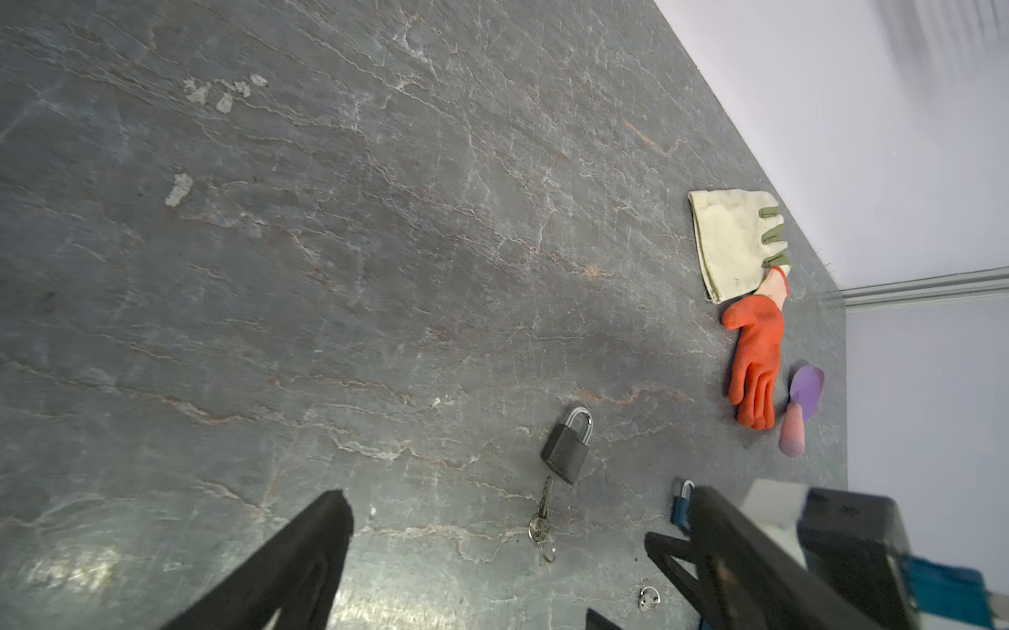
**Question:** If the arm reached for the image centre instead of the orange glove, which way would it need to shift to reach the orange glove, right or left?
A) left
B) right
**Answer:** B

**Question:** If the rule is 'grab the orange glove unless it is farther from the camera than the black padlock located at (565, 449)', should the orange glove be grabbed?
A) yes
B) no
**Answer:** B

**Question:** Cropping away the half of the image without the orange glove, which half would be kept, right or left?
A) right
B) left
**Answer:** A

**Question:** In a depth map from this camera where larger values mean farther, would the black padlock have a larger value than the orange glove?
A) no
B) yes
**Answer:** A

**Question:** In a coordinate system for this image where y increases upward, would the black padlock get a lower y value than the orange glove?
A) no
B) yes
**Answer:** B

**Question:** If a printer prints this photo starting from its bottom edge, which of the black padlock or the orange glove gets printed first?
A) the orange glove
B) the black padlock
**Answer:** B

